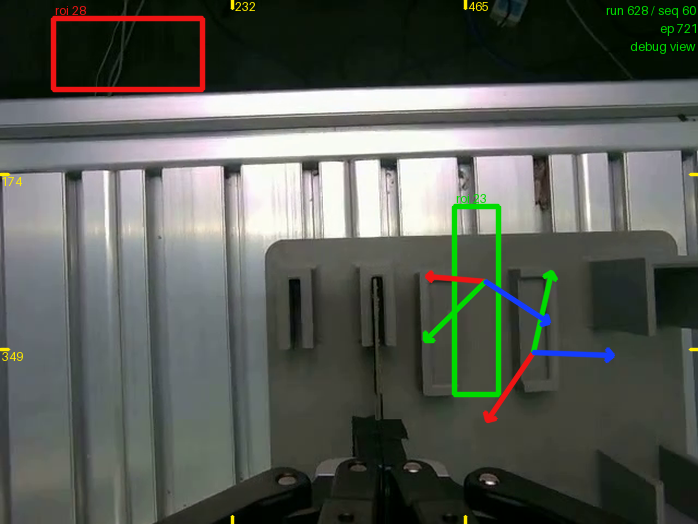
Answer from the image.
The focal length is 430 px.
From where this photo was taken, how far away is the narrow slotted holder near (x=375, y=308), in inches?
Roughly 7.5in
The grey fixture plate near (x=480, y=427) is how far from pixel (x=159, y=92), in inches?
Roughly 43.5in
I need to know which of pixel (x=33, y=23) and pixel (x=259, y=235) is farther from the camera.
Pixel (x=33, y=23)
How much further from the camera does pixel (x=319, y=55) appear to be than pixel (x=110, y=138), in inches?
Roughly 32.8in
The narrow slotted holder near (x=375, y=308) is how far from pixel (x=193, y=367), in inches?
Roughly 3.9in
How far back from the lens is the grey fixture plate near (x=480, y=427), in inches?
Roughly 8.3in
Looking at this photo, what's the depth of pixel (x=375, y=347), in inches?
Roughly 7.7in
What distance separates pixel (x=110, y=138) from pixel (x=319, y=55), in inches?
Roughly 37.4in
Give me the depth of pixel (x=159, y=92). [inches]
Roughly 41.1in
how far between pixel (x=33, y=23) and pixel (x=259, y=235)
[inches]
Roughly 49.1in
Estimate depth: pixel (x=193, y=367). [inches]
Roughly 8.5in
